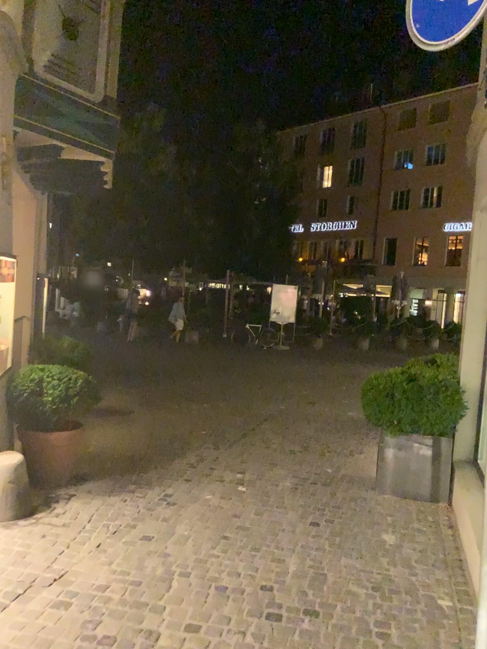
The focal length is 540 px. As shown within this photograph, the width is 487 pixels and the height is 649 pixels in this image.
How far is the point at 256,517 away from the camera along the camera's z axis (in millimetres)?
4066

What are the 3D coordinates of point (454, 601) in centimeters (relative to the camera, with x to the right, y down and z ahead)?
(119, 159, 304)

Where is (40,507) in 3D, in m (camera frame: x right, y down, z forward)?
(-1.52, 1.43, 4.08)

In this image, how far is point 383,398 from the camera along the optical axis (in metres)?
4.92

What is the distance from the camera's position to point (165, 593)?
295 cm

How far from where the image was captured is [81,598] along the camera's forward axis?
9.36 feet

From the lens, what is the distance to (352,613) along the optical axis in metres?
2.86

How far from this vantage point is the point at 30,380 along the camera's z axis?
4414 mm

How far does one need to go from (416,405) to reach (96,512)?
9.01 ft

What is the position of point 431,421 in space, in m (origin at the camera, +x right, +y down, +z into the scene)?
(1.59, 0.87, 4.55)

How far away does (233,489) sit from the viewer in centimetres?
463

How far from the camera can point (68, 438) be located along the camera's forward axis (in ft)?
14.9

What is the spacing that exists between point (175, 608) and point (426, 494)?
272 centimetres

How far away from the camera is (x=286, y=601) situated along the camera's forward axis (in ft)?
9.63

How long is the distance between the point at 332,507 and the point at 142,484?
63.7 inches
